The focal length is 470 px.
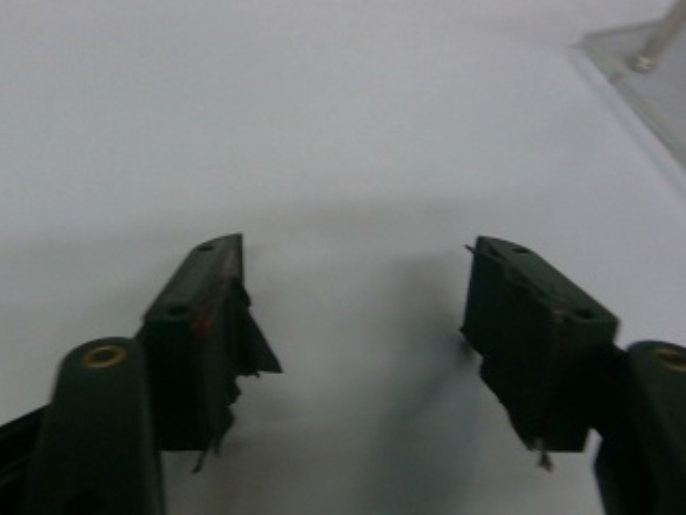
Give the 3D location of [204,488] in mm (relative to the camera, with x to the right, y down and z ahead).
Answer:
(-32, 54, 106)

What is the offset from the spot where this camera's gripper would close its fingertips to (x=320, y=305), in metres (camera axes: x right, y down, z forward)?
(-0.009, 0.006, 0.016)

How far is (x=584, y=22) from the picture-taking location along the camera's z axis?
0.20 metres

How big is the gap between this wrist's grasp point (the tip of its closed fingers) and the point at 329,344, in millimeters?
20

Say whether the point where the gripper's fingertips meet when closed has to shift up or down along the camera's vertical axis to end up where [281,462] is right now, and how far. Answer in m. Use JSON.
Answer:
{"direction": "down", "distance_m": 0.041}

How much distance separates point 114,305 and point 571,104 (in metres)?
0.17

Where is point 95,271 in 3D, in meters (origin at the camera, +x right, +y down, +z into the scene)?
(-0.070, 0.004, 0.128)

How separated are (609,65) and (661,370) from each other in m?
0.16

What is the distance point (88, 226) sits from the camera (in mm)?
134

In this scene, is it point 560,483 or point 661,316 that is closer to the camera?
point 560,483

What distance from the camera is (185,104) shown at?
0.16 metres

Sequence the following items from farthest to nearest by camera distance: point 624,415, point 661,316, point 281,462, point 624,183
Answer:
point 624,183 → point 661,316 → point 281,462 → point 624,415

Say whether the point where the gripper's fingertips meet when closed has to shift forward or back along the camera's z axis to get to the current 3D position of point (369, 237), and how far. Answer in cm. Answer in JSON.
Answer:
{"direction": "forward", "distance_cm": 2.7}

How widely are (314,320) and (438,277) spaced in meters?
0.04

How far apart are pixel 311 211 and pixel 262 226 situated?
16 millimetres

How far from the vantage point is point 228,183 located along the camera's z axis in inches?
5.74

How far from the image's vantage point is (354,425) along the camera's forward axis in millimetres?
116

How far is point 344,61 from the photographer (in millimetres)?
176

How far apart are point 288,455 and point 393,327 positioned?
43mm

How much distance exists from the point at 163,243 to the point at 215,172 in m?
0.03

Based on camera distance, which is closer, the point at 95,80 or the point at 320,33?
the point at 95,80

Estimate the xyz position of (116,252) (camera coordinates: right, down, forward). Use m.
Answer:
(-0.066, -0.002, 0.131)

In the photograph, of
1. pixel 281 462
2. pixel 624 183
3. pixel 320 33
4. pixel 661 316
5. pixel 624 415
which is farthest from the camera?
pixel 320 33

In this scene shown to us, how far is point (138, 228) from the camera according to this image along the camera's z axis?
136 millimetres

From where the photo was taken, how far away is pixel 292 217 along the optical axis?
0.14 metres

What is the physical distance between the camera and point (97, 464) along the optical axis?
0.160ft

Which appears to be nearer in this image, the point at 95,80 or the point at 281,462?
the point at 281,462
